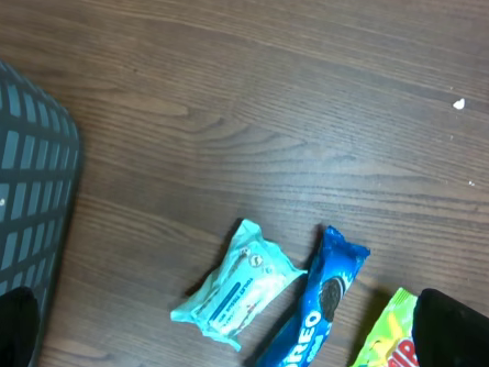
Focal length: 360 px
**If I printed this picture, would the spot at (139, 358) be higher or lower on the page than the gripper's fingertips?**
The spot at (139, 358) is lower in the picture.

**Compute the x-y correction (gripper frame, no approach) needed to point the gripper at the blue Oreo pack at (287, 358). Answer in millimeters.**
Move 64 millimeters right and 231 millimeters down.

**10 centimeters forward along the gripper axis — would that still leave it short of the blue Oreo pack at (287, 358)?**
Yep.

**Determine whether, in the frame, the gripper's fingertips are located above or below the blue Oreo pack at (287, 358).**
The gripper's fingertips appear above the blue Oreo pack at (287, 358) in the frame.

